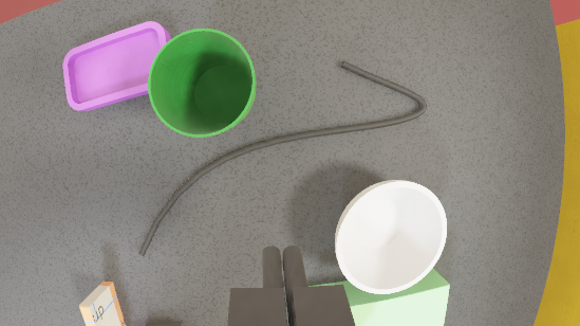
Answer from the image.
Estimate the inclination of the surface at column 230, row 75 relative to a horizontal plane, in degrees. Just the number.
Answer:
0
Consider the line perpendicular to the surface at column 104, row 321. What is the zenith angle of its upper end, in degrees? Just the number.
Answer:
90
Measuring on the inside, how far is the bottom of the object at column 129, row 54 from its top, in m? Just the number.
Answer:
0.009
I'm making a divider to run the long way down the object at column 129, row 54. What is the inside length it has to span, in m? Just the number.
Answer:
0.085
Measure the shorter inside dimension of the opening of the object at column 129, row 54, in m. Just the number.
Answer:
0.042
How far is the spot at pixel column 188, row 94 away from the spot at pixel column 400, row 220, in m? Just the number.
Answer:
0.190
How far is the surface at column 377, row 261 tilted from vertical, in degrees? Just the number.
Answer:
37
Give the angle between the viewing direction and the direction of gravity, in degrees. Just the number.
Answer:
8
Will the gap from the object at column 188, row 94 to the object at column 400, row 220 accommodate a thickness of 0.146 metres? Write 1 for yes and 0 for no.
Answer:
0
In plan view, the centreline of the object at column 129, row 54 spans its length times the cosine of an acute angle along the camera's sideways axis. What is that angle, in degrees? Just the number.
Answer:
11
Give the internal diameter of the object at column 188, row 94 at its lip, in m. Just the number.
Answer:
0.053
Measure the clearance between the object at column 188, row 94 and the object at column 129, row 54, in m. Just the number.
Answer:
0.018
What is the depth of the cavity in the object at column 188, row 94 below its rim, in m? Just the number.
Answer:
0.075
